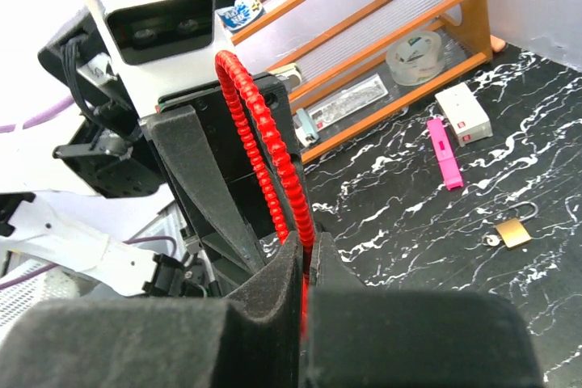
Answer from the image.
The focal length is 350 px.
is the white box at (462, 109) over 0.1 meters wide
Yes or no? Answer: No
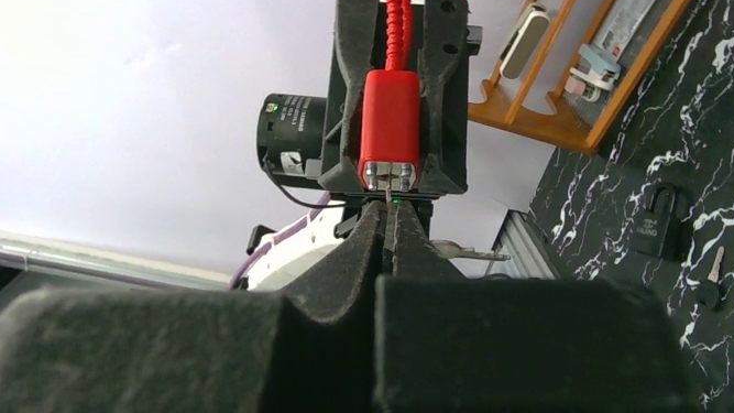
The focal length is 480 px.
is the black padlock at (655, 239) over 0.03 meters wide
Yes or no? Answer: Yes
